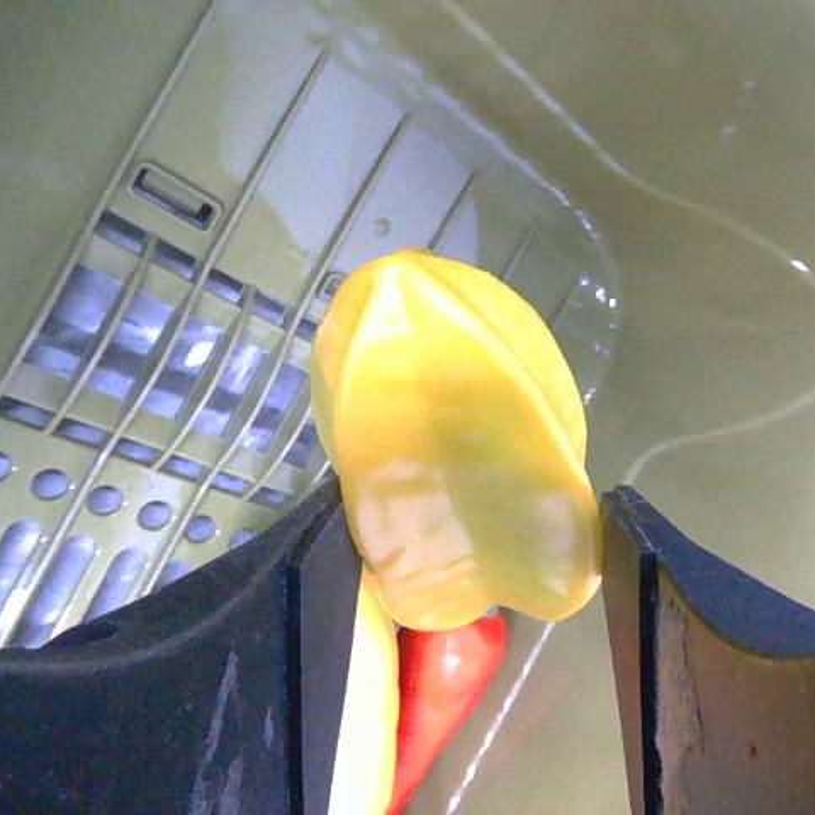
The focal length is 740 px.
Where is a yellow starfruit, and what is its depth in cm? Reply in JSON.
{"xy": [444, 382], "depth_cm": 11.9}
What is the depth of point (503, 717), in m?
0.295
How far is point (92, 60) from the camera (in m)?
0.189
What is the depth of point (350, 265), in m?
0.244
